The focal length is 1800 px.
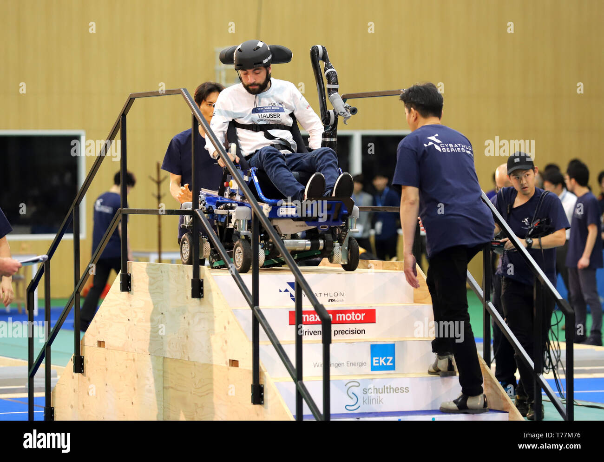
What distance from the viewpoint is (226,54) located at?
1405cm

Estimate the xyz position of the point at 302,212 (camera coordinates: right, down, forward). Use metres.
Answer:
(0.00, -0.12, 11.54)

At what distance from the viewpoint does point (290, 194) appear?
1143cm

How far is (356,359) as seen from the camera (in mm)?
10869

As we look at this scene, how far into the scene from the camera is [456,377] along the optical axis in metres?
10.9

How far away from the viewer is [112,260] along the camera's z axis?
20.9 meters

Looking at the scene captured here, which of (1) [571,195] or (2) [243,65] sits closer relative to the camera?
(2) [243,65]

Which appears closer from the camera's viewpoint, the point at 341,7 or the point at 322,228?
the point at 322,228

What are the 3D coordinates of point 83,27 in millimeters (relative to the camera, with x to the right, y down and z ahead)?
(-3751, -3496, 30822)

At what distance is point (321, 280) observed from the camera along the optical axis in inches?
459

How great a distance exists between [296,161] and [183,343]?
59.7 inches

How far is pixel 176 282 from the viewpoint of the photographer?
1181cm

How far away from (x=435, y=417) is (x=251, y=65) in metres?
3.20

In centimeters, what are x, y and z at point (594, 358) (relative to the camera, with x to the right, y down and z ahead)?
(308, 134, 1896)

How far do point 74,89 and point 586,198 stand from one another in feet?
41.3

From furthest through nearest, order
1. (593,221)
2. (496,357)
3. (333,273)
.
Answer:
(593,221) → (496,357) → (333,273)

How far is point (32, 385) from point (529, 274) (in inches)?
149

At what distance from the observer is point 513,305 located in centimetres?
1333

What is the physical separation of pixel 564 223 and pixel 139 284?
11.1ft

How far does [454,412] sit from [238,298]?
5.53 ft

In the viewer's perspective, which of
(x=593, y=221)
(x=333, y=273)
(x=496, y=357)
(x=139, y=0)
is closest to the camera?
(x=333, y=273)

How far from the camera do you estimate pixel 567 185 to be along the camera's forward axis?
29633 millimetres
